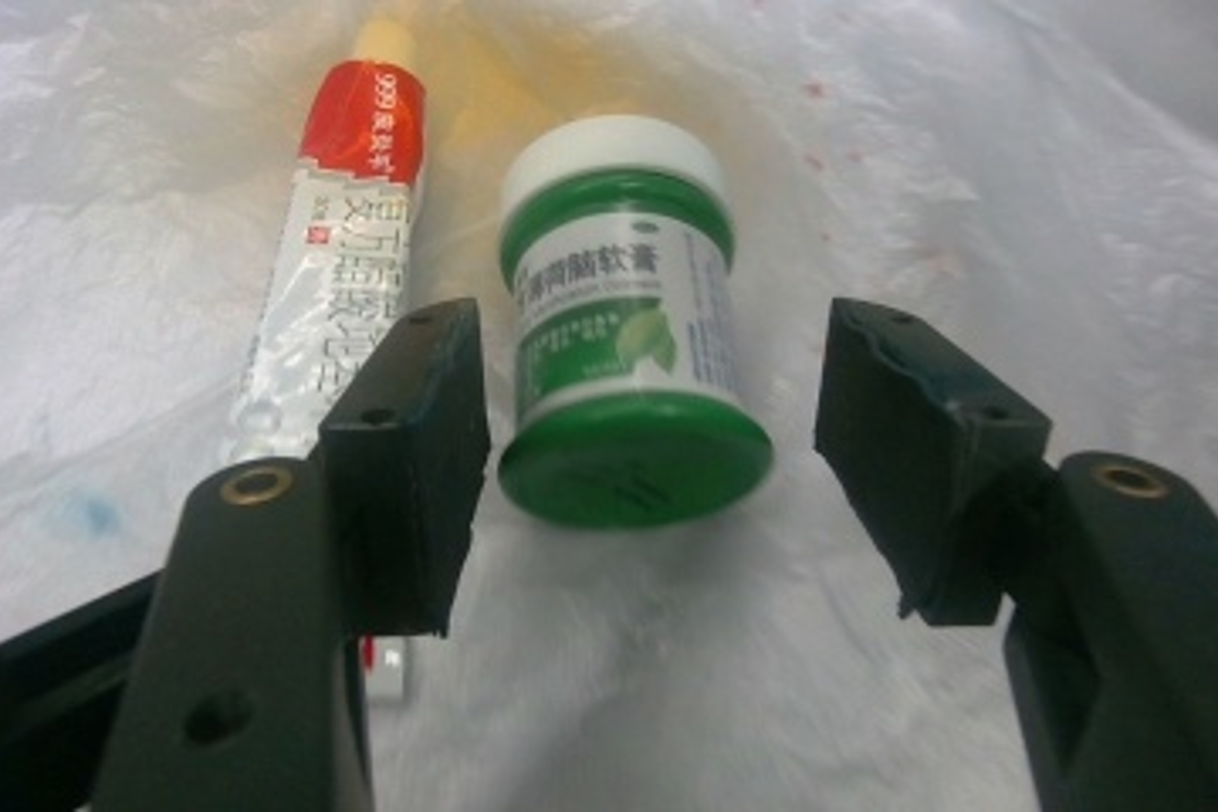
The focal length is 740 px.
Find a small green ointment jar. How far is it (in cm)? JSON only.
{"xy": [637, 451], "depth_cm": 9.8}
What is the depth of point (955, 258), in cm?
16.1
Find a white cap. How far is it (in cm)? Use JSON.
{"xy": [607, 143], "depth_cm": 11.4}
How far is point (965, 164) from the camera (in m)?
0.176
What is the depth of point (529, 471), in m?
0.100
